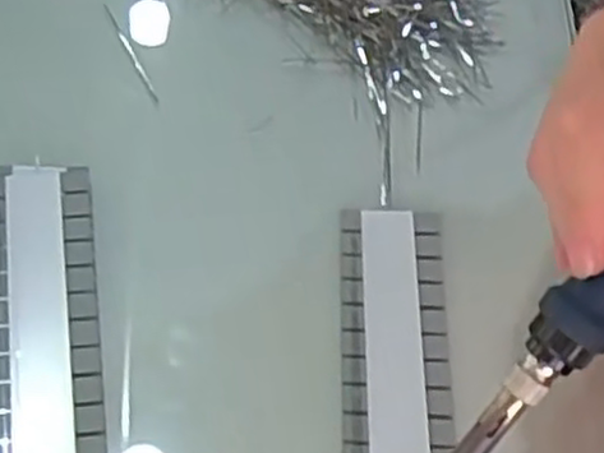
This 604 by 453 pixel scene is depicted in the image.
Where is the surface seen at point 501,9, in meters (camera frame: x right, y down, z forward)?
(0.091, -0.100, 0.434)

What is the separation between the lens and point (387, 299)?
345mm

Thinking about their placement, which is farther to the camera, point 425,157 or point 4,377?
point 425,157

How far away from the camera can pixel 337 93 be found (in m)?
0.405

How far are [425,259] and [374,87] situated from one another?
0.089 m

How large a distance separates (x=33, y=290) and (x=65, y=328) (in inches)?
0.77

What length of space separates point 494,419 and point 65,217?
0.173 m

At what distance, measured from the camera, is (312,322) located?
345 millimetres

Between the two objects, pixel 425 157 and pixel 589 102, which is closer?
pixel 589 102

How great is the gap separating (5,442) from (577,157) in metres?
0.198

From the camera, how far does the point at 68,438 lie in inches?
11.98

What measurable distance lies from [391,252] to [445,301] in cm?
2.8

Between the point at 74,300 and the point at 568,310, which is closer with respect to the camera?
the point at 568,310

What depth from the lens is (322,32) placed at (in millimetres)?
418

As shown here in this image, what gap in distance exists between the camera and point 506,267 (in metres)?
0.355

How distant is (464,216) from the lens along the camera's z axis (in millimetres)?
369

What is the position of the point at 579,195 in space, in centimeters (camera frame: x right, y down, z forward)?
(7.4, -0.8, 25.2)

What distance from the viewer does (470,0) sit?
43.5cm

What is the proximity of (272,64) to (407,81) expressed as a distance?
59 millimetres

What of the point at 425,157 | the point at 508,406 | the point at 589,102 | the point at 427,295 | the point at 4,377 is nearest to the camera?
the point at 589,102

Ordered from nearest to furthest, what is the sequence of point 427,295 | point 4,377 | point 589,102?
point 589,102 < point 4,377 < point 427,295

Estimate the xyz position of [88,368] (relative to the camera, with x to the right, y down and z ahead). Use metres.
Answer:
(-0.074, 0.049, 0.320)

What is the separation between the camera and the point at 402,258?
35.6cm
